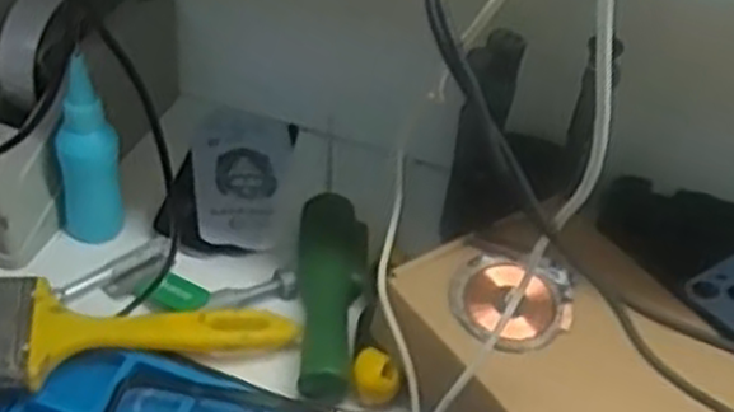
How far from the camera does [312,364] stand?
1.725 feet

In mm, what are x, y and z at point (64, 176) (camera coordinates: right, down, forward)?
(-180, -18, 586)

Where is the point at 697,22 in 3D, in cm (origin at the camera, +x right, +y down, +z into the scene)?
(19.2, -10.7, 60.5)

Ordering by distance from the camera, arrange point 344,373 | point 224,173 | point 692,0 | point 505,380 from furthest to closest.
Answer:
point 224,173 → point 692,0 → point 344,373 → point 505,380

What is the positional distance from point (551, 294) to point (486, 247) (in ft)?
0.14

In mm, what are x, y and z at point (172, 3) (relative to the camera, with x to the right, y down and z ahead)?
(-133, -138, 680)

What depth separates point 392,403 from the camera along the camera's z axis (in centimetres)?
53.1

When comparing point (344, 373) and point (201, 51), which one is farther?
point (201, 51)

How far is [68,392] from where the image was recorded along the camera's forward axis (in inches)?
20.02

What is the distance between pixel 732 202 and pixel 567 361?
21.4 cm

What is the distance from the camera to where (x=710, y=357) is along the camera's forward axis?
53.4cm

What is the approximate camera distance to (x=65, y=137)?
566 mm

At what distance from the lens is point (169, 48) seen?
697 mm

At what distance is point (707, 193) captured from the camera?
2.115ft

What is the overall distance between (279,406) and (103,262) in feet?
0.47

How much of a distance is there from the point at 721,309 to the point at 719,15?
0.17 m

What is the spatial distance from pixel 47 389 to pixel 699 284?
365 millimetres

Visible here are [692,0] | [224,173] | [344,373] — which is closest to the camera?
[344,373]

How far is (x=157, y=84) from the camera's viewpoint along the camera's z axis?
70.5cm

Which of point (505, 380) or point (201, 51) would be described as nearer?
point (505, 380)

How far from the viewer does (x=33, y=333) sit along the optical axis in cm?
50.5

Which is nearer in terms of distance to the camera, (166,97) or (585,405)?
(585,405)

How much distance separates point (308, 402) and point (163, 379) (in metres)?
0.08
